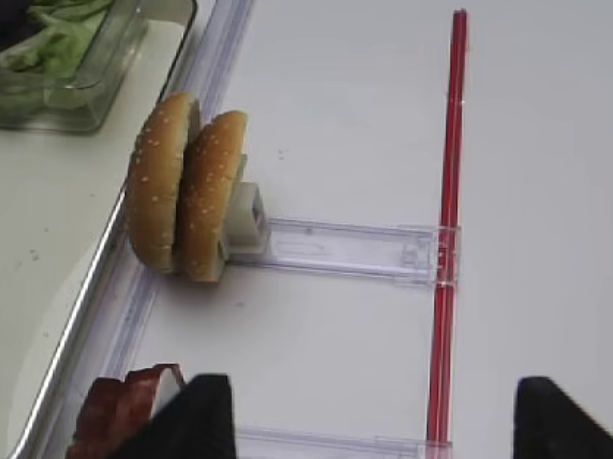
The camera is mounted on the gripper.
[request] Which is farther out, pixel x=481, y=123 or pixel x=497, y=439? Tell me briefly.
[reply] Looks like pixel x=481, y=123.
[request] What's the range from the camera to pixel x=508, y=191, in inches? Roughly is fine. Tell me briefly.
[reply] Roughly 17 in.
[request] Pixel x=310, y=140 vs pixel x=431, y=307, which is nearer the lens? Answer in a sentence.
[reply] Pixel x=431, y=307 is nearer the lens.
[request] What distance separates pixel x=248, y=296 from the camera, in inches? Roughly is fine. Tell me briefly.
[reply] Around 15 in.
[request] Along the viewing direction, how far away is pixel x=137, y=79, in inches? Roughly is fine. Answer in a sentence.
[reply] I'd estimate 20 in.
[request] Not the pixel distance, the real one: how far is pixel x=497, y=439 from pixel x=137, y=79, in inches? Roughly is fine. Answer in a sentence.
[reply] They're about 13 in apart.
